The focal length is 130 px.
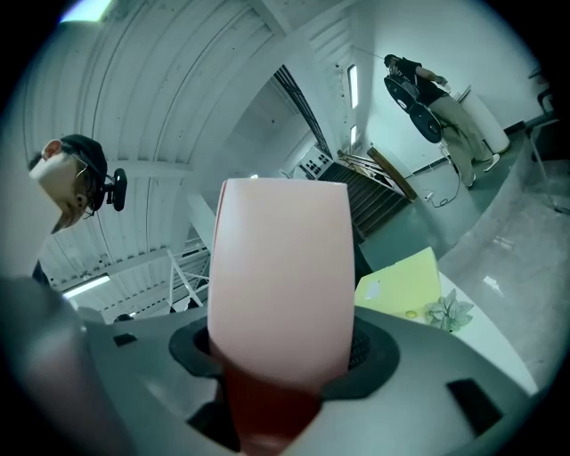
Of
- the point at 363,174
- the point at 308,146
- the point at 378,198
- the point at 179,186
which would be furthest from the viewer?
the point at 308,146

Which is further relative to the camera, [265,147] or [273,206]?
[265,147]

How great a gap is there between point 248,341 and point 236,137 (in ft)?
20.387

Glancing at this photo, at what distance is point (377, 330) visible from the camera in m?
0.063

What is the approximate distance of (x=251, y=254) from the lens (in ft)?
0.239

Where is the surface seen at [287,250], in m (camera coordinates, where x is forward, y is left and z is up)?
(0.075, -0.001, -0.011)

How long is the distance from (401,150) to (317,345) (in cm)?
463.7

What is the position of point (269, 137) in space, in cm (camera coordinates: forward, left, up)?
(579.8, 77.5, 457.5)

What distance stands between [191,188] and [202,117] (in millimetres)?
929

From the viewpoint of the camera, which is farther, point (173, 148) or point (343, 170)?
point (343, 170)

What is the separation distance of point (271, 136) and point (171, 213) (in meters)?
6.026

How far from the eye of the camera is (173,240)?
7.263ft

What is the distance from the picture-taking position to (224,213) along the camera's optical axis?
0.077 meters

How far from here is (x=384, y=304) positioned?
0.326 m

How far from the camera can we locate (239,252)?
73mm

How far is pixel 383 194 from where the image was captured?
269.5 centimetres

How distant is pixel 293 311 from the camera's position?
0.068 m
